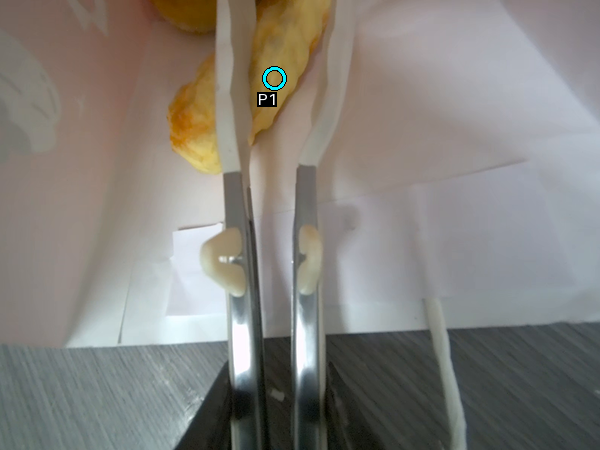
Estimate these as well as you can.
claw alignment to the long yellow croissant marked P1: left 0.1 cm, up 9.3 cm
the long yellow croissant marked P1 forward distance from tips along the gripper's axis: 6.9 cm
